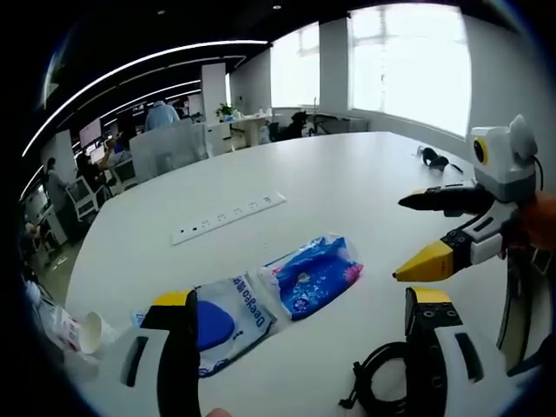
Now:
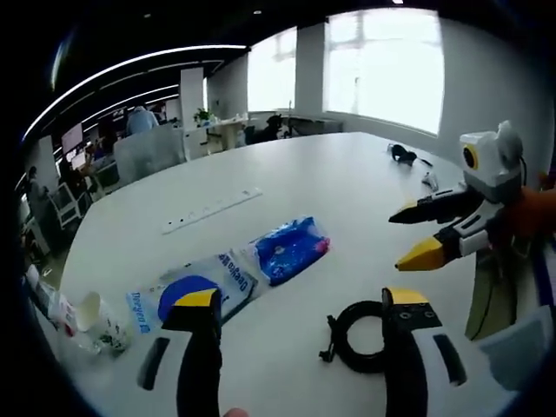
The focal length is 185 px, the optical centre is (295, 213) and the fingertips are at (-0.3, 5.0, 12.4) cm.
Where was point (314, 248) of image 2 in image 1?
[344, 277]
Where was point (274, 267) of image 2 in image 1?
[297, 299]
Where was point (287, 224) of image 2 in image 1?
[314, 242]
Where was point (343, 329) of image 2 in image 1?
[368, 376]
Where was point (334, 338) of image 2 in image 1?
[357, 387]
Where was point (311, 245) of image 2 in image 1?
[340, 272]
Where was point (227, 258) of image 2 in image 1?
[242, 283]
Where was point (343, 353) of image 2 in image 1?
[366, 403]
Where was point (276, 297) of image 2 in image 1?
[297, 334]
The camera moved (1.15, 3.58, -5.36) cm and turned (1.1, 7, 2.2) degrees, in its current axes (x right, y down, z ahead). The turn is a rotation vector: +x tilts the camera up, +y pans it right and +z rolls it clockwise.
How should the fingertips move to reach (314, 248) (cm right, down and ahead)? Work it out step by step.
Match in image 1: (344, 277)
Lens distortion: too large to triangulate
Depth by eye ≈ 31.0 cm
Right of the camera ≈ 3.3 cm
Down from the camera ≈ 6.0 cm
Offset = (right, down, depth) − fingertips = (3.3, 6.0, 31.0) − (-0.3, 5.0, 12.4) = (3.6, 1.0, 18.6) cm
Would the fingertips close on that exact spot? no
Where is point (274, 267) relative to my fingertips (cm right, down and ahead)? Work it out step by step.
Match in image 1: (297, 299)
Lens distortion: too large to triangulate
Depth by eye ≈ 27.9 cm
Right of the camera ≈ -3.2 cm
Down from the camera ≈ 8.3 cm
Offset = (right, down, depth) − fingertips = (-3.2, 8.3, 27.9) − (-0.3, 5.0, 12.4) = (-2.9, 3.3, 15.5) cm
Would the fingertips close on that exact spot? no
